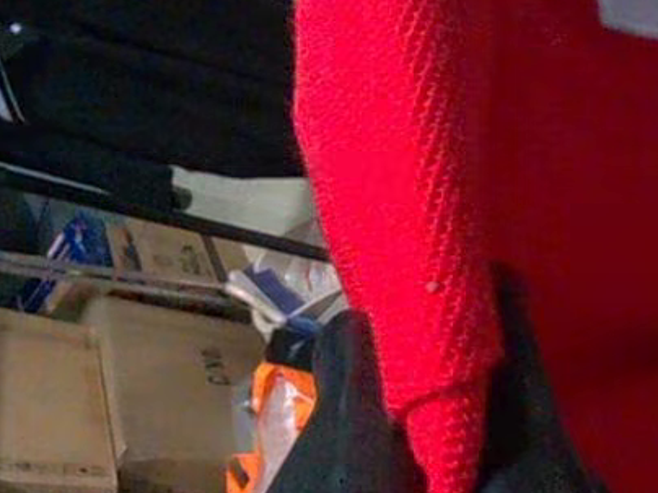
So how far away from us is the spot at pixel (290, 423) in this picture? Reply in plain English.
Seen from the camera, the spot at pixel (290, 423) lies at a depth of 87.0 centimeters.
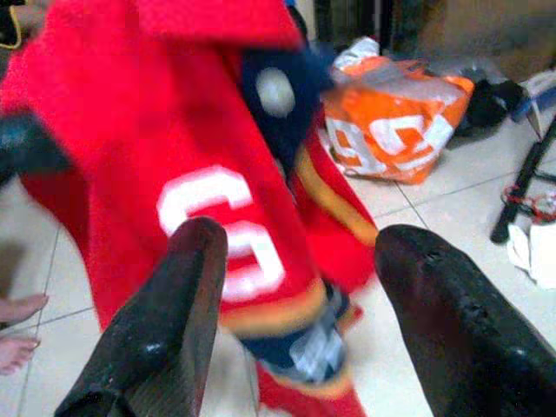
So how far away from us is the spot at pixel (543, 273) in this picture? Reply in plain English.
Seen from the camera, the spot at pixel (543, 273) lies at a depth of 79.0 centimeters.
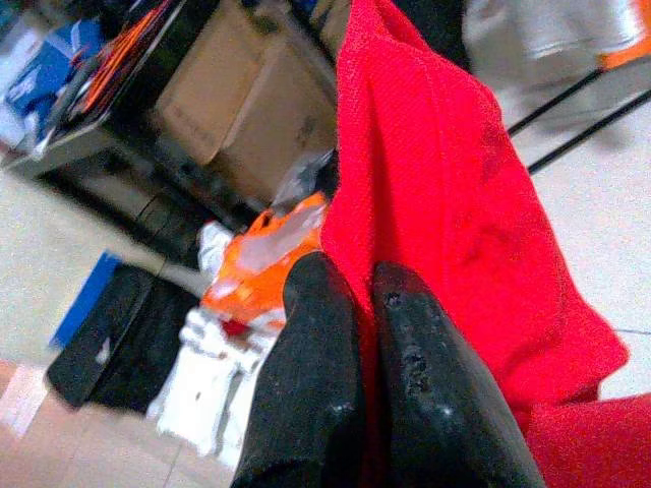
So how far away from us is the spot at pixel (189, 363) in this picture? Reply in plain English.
Seen from the camera, the spot at pixel (189, 363) lies at a depth of 121.4 centimeters.
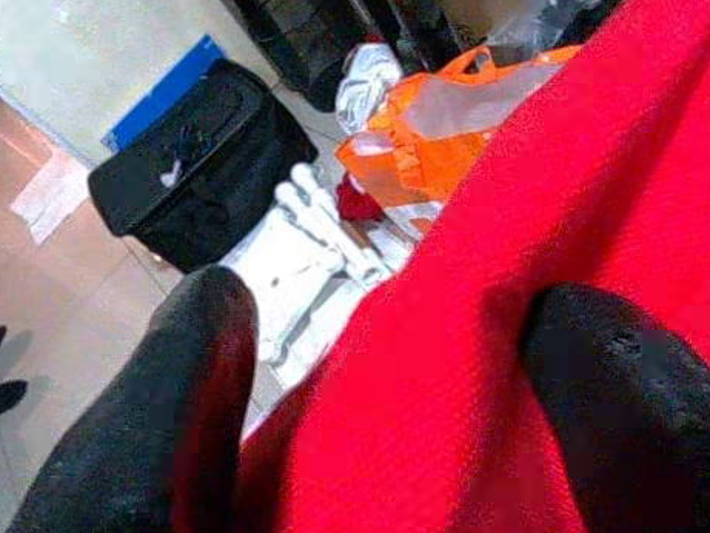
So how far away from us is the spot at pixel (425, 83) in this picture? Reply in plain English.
Seen from the camera, the spot at pixel (425, 83) lies at a depth of 93.3 centimeters.
